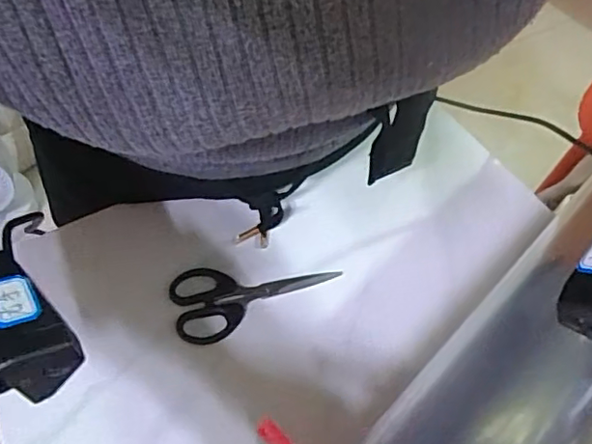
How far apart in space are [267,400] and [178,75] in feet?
0.867

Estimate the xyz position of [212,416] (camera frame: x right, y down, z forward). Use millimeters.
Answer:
(-59, 137, 400)

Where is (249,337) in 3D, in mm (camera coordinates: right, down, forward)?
(-35, 88, 433)

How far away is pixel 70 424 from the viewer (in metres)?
0.393

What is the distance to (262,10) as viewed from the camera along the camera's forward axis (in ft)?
0.676

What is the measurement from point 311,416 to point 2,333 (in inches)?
9.37

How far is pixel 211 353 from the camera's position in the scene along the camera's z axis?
0.426 metres

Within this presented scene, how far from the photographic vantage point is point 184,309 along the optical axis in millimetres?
445

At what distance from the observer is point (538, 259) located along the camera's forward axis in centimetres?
38.5

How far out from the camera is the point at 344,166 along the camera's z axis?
534 millimetres

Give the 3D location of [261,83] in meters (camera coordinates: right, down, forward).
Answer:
(-0.014, -0.055, 0.229)

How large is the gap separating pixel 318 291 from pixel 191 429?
0.476ft

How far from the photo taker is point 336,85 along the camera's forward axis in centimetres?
24.1

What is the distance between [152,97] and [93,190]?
0.313m

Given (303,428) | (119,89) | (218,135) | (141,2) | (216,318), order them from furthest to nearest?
1. (216,318)
2. (303,428)
3. (218,135)
4. (119,89)
5. (141,2)

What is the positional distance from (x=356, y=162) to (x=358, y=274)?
0.373 ft

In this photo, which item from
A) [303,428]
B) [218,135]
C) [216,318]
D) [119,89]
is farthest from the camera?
[216,318]

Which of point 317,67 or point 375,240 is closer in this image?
point 317,67

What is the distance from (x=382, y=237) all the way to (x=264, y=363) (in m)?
0.156

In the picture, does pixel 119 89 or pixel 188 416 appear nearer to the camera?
pixel 119 89

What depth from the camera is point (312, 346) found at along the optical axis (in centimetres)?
43.8

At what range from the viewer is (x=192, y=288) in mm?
451

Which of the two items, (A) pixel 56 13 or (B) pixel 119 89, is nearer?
(A) pixel 56 13
